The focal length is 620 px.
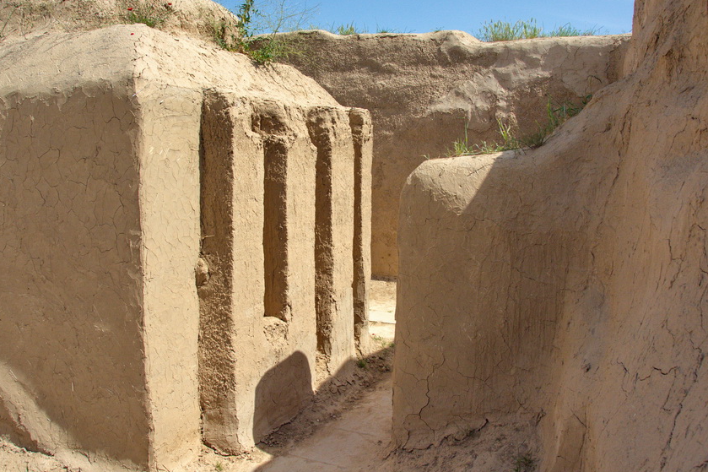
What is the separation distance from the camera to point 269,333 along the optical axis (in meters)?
4.26

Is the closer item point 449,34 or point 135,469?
point 135,469

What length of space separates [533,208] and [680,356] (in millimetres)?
1221

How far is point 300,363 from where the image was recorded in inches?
182

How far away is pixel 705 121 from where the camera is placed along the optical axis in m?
2.30

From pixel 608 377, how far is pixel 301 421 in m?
2.59

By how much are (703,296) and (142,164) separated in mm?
2705

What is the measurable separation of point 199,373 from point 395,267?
15.9 ft

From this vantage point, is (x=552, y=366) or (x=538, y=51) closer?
(x=552, y=366)

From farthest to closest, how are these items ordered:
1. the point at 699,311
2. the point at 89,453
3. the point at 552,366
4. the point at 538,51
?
the point at 538,51
the point at 89,453
the point at 552,366
the point at 699,311

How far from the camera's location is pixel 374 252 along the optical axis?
28.1 feet

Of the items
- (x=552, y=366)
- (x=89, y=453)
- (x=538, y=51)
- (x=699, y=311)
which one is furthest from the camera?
(x=538, y=51)

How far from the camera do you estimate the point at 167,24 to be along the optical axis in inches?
169

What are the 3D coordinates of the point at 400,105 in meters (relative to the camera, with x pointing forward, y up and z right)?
(8.28, 1.72, 0.61)

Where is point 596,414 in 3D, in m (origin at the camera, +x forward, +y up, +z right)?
(2.47, -0.71, 0.96)

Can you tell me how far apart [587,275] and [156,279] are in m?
2.28

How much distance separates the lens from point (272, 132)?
4.27m

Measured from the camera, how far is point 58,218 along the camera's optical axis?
3618 millimetres

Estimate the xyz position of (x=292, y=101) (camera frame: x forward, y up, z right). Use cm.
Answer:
(466, 100, -46)

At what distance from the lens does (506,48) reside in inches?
311

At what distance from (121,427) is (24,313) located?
3.18ft

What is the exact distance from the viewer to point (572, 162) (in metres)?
3.07

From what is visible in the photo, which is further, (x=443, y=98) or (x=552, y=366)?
(x=443, y=98)
